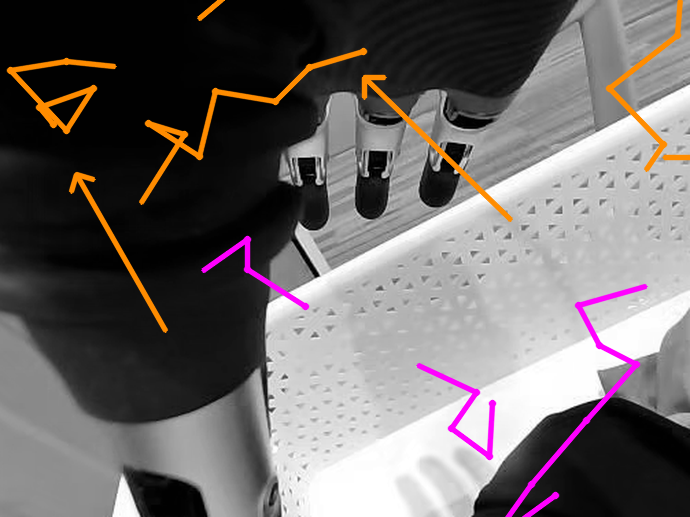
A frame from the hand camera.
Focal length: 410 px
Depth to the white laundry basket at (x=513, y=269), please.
about 22.4 cm
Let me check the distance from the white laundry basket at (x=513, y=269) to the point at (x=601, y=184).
about 6.1 cm
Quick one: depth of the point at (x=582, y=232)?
about 21.7 cm
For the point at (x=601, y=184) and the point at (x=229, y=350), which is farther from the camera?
the point at (x=601, y=184)
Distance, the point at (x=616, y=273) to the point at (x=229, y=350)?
about 24.8 cm
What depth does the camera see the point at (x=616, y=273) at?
about 23.4 cm
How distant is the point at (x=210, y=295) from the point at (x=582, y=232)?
about 22.0 cm
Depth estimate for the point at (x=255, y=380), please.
about 6.6 cm
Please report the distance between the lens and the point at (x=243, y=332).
about 5.9 cm
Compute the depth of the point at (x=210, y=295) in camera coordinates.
about 5.3 cm
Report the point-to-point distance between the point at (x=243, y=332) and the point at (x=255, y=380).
about 1.1 cm
